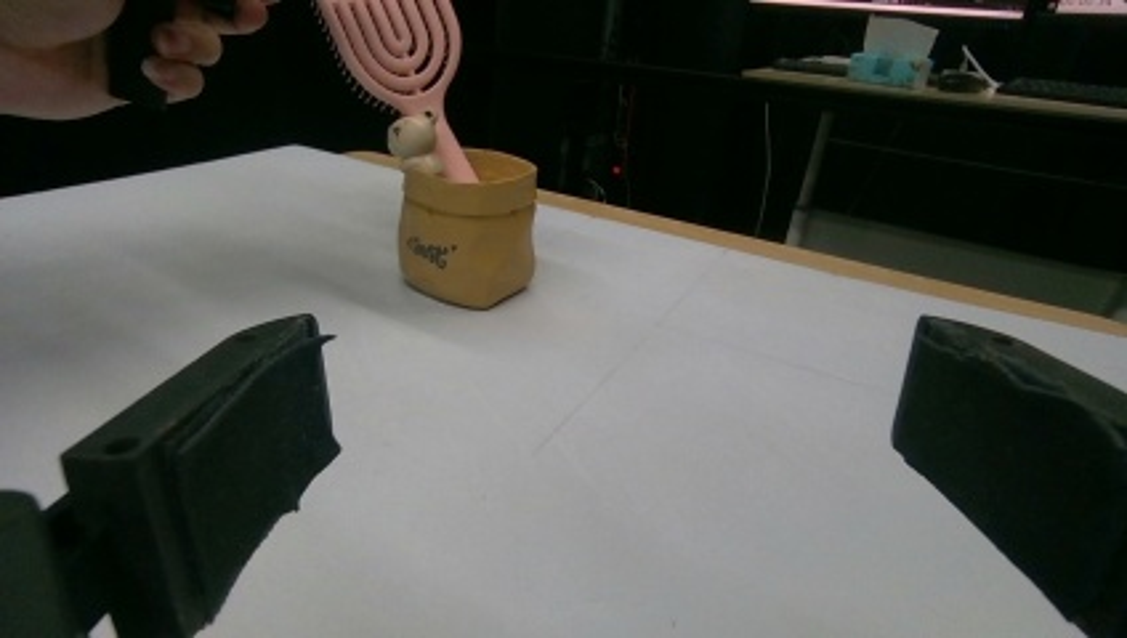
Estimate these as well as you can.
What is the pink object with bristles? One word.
Hairbrush

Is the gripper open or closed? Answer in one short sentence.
The gripper is open.

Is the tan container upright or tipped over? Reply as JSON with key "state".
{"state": "upright"}

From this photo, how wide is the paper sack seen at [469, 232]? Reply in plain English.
Width-wise, the paper sack seen at [469, 232] comes in at 7.7 cm.

